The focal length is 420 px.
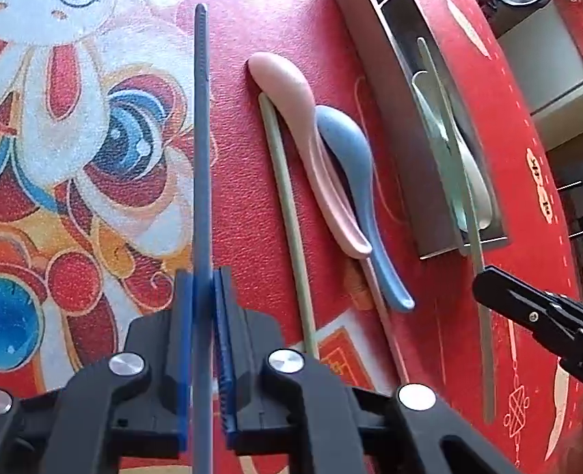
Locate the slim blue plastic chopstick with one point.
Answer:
[201,151]

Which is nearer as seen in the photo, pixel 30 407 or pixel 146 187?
pixel 30 407

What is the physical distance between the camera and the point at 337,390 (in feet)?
0.257

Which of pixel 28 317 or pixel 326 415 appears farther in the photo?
pixel 28 317

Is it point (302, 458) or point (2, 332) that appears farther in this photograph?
point (2, 332)

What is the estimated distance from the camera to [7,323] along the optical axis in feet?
0.461

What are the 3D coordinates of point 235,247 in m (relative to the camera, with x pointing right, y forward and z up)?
(-0.029, 0.216, -0.006)

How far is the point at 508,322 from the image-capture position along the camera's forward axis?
1.256 ft

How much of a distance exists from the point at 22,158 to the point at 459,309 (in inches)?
12.79

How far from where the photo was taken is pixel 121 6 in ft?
0.691

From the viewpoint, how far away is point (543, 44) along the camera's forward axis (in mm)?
1547

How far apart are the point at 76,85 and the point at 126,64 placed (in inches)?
1.31

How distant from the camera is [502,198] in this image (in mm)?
440

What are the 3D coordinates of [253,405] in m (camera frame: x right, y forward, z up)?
(-0.006, 0.079, -0.034)

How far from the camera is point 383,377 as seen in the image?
0.257 m

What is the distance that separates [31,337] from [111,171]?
8.7 cm

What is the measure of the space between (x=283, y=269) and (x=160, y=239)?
7.1 cm

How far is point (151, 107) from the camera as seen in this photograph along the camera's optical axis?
20.7 centimetres
